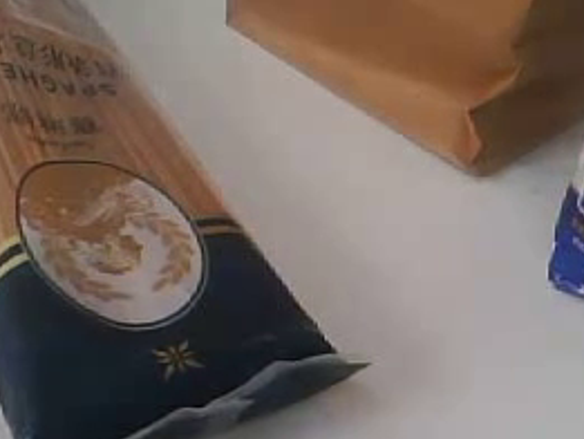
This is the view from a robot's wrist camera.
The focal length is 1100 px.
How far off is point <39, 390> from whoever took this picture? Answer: I'd say 0.273 m.
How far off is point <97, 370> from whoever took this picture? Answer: I'd say 0.275 m.
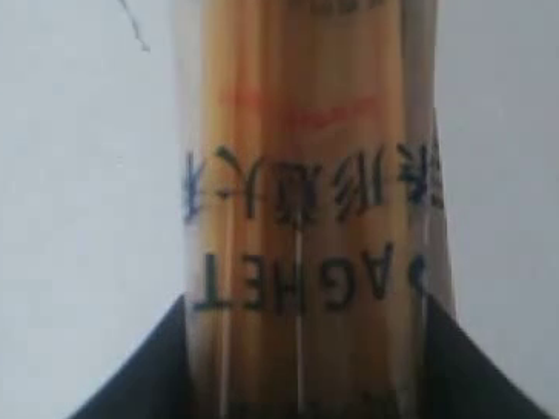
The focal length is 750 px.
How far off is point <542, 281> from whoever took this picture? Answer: I'd say 0.272 m.
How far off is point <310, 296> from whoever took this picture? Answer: I'd say 0.090 m.
